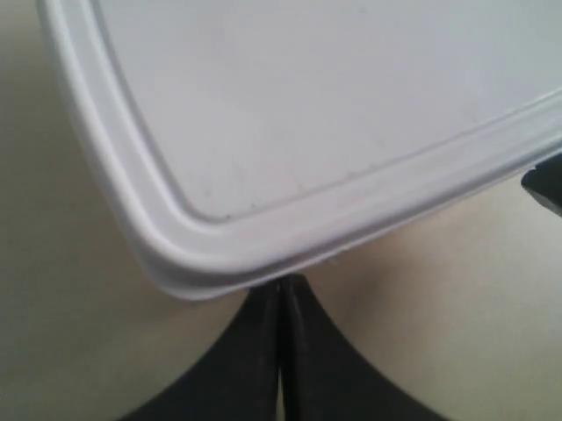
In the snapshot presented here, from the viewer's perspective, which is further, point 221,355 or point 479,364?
point 479,364

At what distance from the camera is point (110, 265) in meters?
0.16

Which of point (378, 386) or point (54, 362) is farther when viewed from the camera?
point (54, 362)

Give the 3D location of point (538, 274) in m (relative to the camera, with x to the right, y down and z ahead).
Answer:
(0.109, 0.035, 0.184)

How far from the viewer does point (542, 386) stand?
167 millimetres

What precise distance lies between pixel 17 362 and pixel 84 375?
0.074 ft

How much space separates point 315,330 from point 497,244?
131 mm

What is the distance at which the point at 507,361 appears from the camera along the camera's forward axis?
0.552ft

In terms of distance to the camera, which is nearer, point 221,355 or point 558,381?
point 221,355

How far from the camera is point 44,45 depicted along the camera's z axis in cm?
19.0

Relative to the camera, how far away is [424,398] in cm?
15.9

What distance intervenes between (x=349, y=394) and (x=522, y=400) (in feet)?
0.45

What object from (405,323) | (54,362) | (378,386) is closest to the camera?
(378,386)

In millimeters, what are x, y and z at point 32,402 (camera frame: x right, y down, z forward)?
(-80, 69, 141)

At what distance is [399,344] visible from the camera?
16.5 cm

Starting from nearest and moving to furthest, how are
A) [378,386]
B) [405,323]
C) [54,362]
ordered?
1. [378,386]
2. [54,362]
3. [405,323]

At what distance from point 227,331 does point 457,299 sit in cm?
12.2

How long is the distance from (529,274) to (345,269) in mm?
79

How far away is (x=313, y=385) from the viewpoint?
6.8cm

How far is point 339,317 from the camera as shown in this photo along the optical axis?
0.542 feet

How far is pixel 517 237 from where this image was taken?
189 mm

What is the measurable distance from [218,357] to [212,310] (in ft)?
0.28

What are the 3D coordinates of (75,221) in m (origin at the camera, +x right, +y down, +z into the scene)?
(-0.077, 0.011, 0.164)
